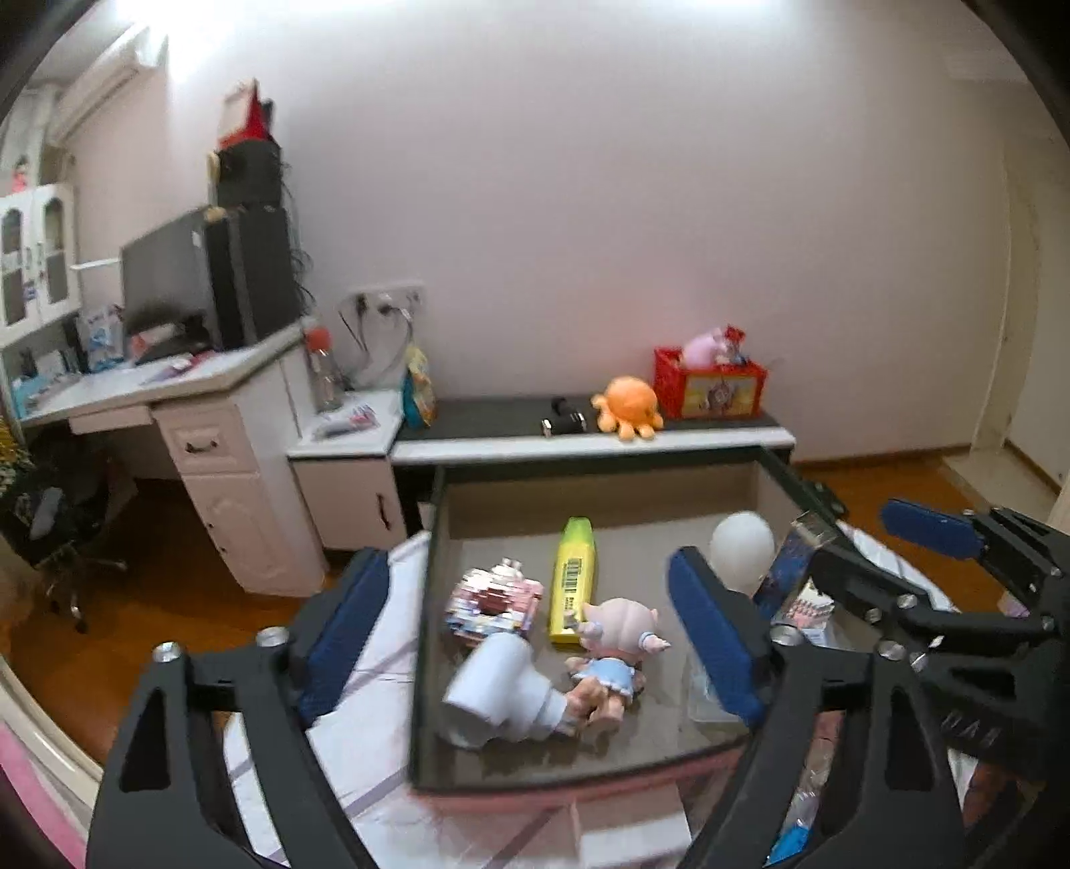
the yellow-green bottle located at x=574, y=579 span across (centimeters) ... 2.8
depth of the shallow open box located at x=790, y=482 (centimeters) ... 27.8
farther one between the striped sheet located at x=375, y=736 and the pink brick-built toy located at x=493, y=600 ... pink brick-built toy
